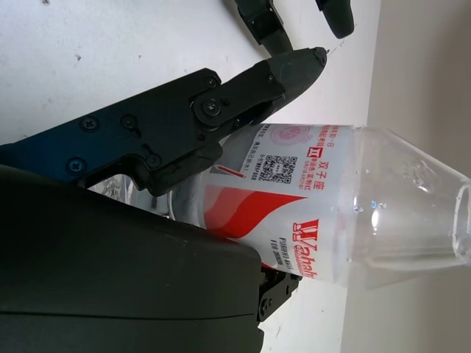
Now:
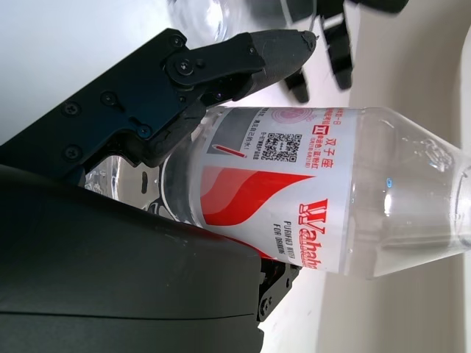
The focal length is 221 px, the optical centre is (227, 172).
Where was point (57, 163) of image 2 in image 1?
on the gripper
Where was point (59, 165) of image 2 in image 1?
on the gripper
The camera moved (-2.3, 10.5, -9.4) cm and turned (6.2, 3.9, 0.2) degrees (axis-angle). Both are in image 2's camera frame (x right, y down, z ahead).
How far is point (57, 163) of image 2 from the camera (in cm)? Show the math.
In image 1: it moves with the camera, so can't triangulate
Depth ≈ 5.8 cm
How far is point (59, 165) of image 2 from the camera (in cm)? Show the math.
In image 1: it moves with the camera, so can't triangulate
Depth ≈ 5.8 cm
